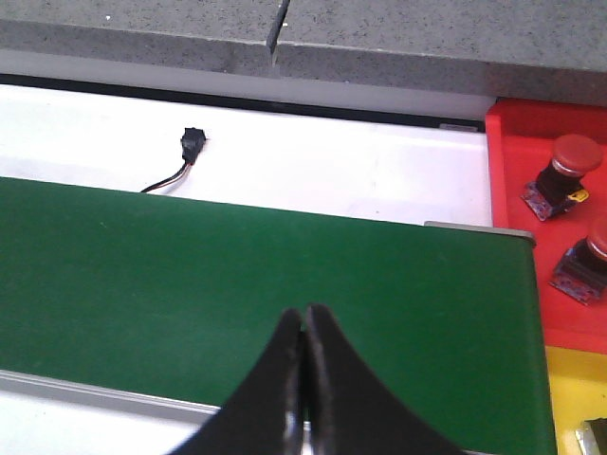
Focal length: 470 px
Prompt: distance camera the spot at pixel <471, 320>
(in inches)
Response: Its depth is about 12.1 inches.

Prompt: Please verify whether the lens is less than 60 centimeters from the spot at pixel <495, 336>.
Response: yes

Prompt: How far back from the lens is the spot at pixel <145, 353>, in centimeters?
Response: Roughly 30.3 centimeters.

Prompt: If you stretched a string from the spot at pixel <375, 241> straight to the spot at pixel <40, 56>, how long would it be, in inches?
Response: It's about 17.1 inches.

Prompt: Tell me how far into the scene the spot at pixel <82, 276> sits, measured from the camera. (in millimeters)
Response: Roughly 336 millimeters.

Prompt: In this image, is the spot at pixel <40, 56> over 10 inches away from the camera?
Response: yes

